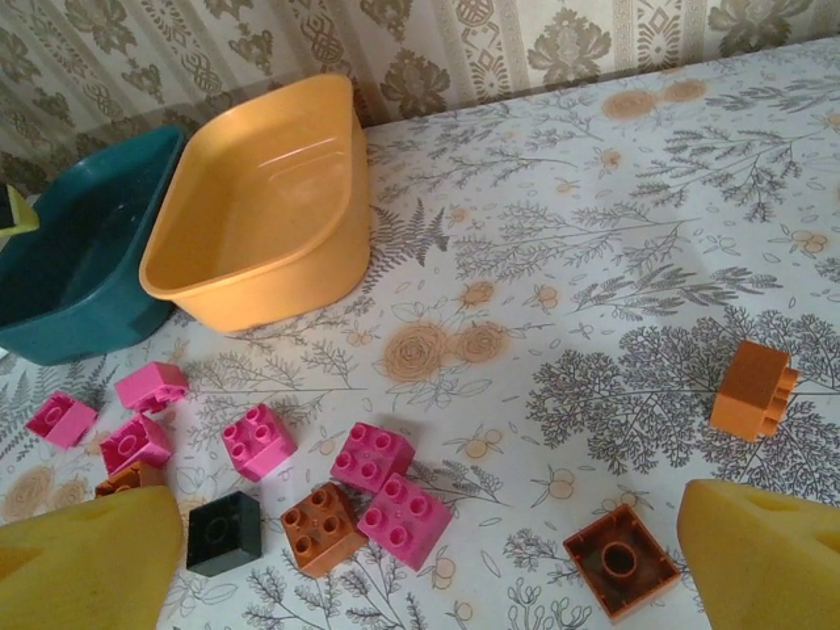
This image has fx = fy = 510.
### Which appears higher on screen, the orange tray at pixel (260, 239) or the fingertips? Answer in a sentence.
In the photo, the orange tray at pixel (260, 239) appears higher than the fingertips.

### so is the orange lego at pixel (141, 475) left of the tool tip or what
Yep

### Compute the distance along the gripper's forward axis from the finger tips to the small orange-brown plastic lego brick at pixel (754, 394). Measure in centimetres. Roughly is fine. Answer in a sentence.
The gripper's remaining advance to be level with the small orange-brown plastic lego brick at pixel (754, 394) is 11 cm.

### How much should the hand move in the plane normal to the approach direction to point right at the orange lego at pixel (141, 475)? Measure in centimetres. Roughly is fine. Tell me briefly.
Move 17 cm to the left and 14 cm down.

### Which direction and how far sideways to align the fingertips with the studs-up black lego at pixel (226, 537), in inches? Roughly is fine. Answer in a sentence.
The left-right offset of the studs-up black lego at pixel (226, 537) with respect to the end effector is 4 in to the left.

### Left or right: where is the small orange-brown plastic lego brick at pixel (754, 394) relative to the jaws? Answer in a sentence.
In the photo, the small orange-brown plastic lego brick at pixel (754, 394) is found to the right of the gripper.

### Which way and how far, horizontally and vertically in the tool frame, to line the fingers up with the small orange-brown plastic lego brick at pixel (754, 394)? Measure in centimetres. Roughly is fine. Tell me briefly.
It's 14 cm to the right and 5 cm down.

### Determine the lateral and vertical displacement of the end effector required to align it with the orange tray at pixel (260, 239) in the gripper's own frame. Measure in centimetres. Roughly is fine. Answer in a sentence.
Move the gripper 14 cm to the left and 6 cm down.

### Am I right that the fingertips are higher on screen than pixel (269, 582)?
Yep.

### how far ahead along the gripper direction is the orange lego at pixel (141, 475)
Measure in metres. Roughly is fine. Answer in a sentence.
The axial distance from the jaws to the orange lego at pixel (141, 475) is 0.16 m.

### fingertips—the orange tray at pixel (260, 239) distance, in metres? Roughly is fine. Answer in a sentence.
From the fingertips, the distance to the orange tray at pixel (260, 239) comes to 0.40 m.

